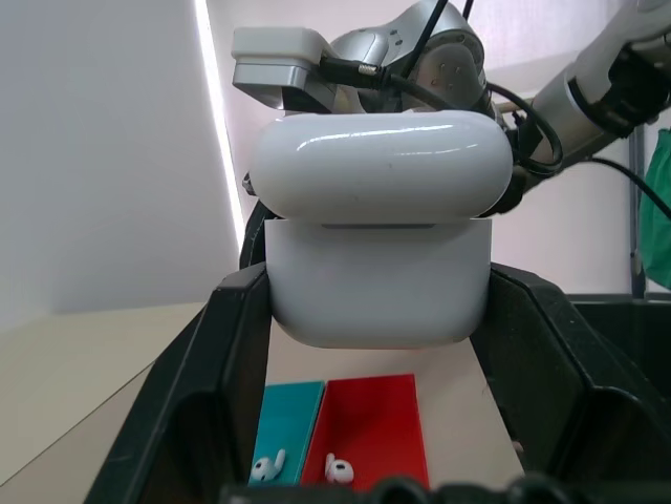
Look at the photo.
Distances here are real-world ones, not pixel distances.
The distance separating pixel (371, 215) and pixel (590, 152) is roughly 30 cm.
The estimated depth of pixel (244, 87) from the camera is 19 cm.
By my estimate, pixel (356, 303) is 9 cm from the camera.
Of pixel (371, 215) and pixel (590, 152), nearest the camera position is pixel (371, 215).
Pixel (572, 88) has a depth from the camera of 29 cm.
